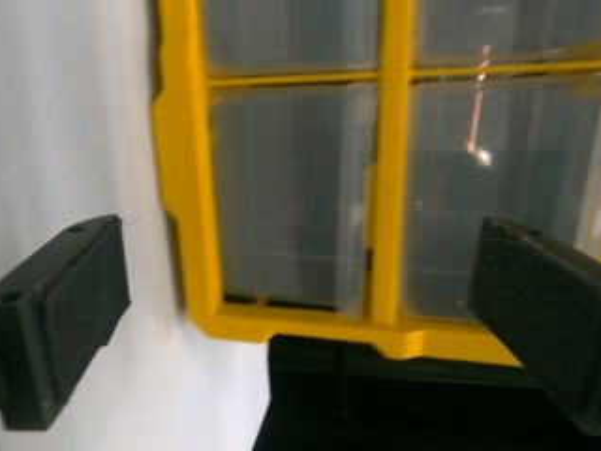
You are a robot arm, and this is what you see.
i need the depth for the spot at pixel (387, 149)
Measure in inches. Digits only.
7.4

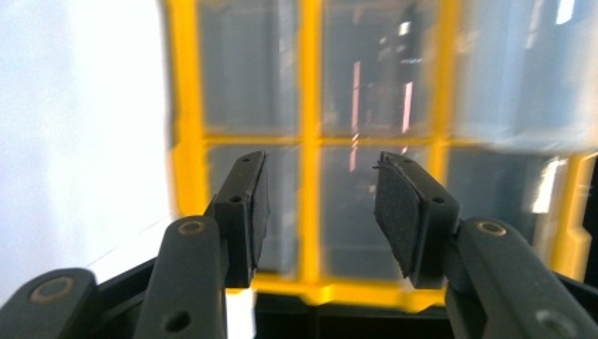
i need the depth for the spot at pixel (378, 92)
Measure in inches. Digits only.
9.1

